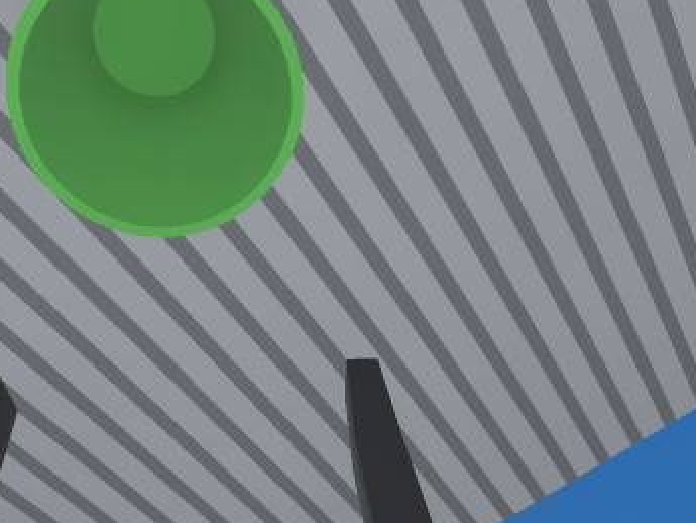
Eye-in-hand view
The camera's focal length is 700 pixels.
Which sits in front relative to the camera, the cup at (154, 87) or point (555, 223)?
The cup at (154, 87)
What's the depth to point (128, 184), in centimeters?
Approximately 19.9 centimeters
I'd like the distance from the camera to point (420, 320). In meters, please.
Approximately 0.349 meters
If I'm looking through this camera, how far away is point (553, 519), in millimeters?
Approximately 603 millimeters
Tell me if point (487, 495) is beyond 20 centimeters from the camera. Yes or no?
Yes
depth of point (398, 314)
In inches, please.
Approximately 13.6 inches
